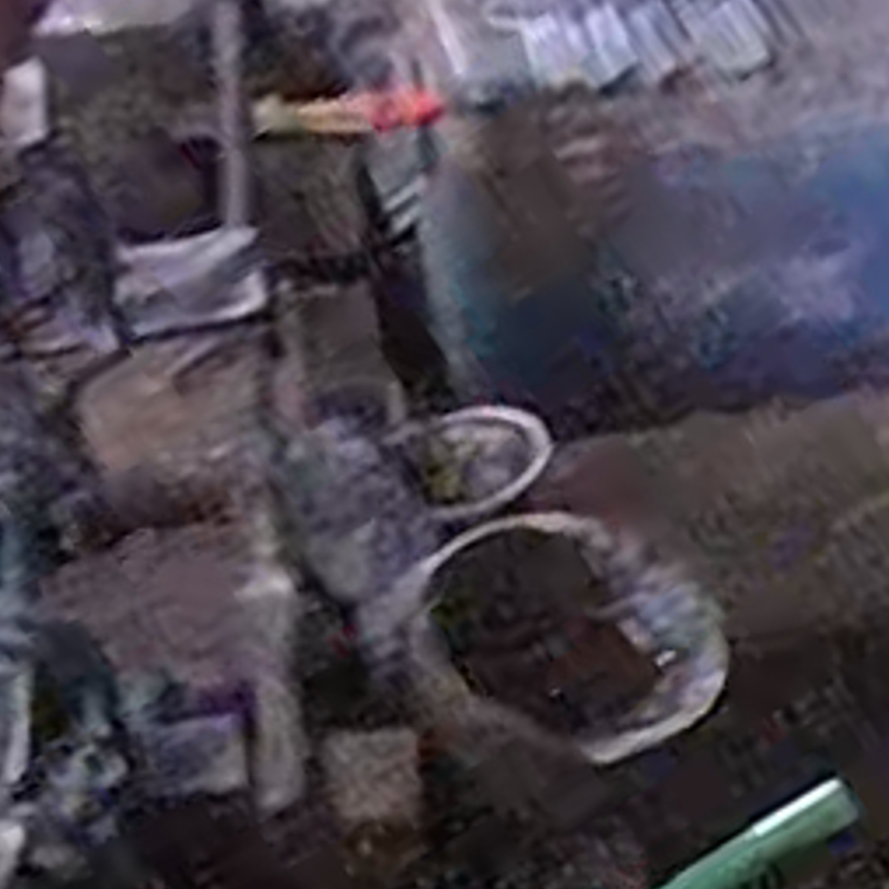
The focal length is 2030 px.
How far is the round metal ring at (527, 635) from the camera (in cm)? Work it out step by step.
Edges: (408, 635), (728, 635)
True size ~ 13.1 cm
Apparent size = 728 - 408 = 320 px
Distance from the camera = focal length * true size / apparent size = 2030 * 13.1 / 320 = 83.1 cm
